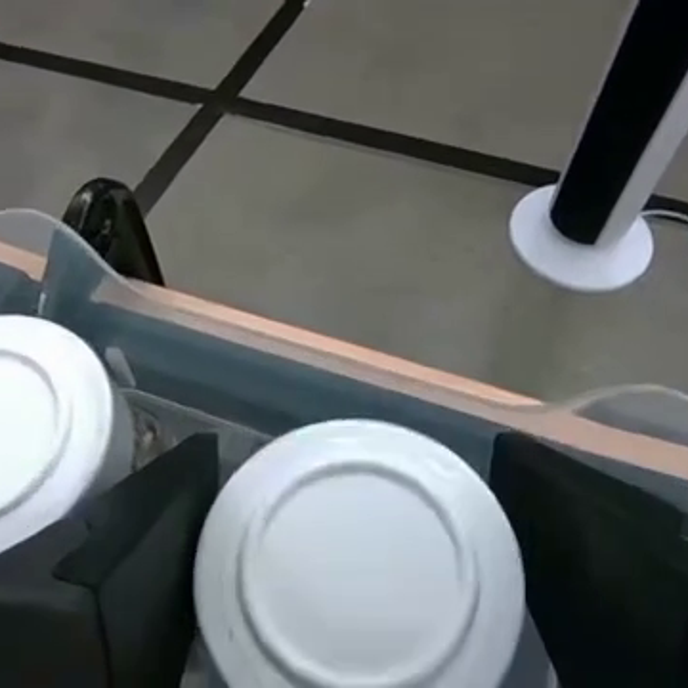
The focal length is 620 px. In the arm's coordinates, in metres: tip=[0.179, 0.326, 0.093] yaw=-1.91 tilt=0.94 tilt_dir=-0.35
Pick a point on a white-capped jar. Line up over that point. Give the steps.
White-capped jar: pixel (362, 581)
Going straight down, the gripper lands at: (358, 457)
Error right in the picture ≈ -0.002 m
Error up in the picture ≈ -0.024 m
Picture right, in the arm's axes = (cos(yaw), sin(yaw)) = (cos(-1.91), sin(-1.91)) = (-0.333, -0.943)
Picture up, in the arm's axes = (-sin(yaw), cos(yaw)) = (0.943, -0.333)
Move = error right * picture right + error up * picture up = -0.002 * (-0.333, -0.943) + (-0.024) * (0.943, -0.333) = (-0.022, 0.010) m
Goal = tip + move = (0.179, 0.326) + (-0.022, 0.010) = (0.157, 0.336) m
Length of the move = sqrt((-0.022)^2 + 0.010^2) = 0.024 m
Already lined up (within 0.02 m)? 0.024 >= 0.02, so no
